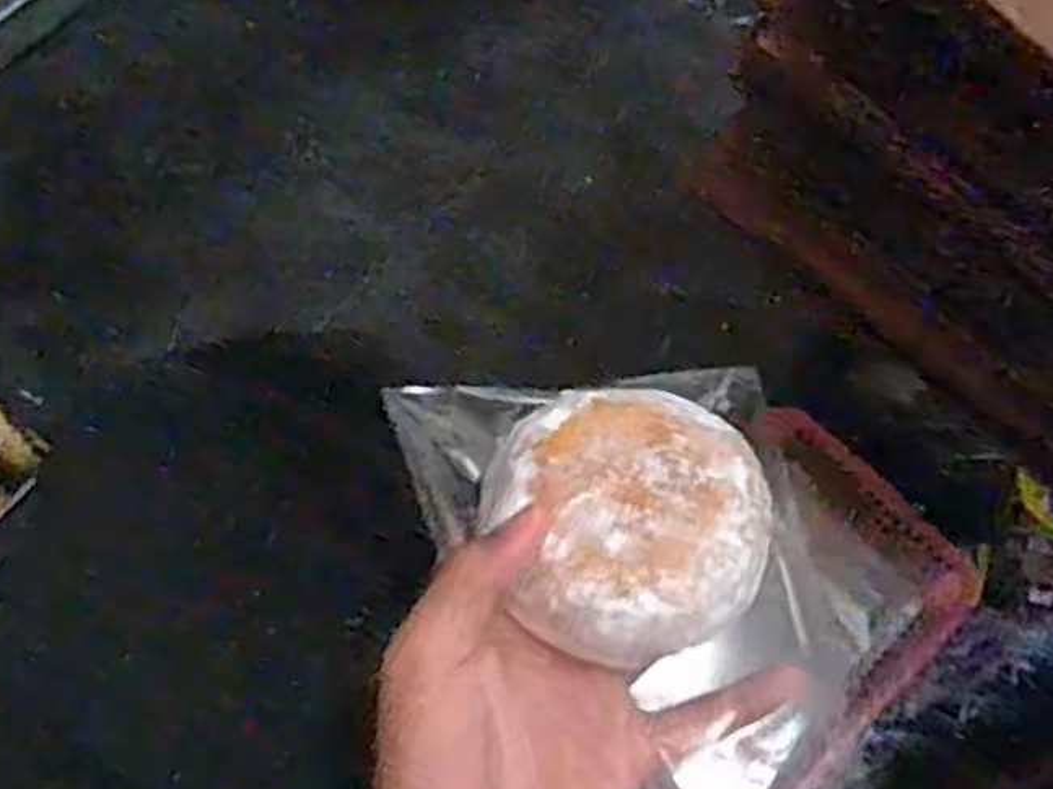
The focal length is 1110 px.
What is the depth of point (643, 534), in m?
0.331
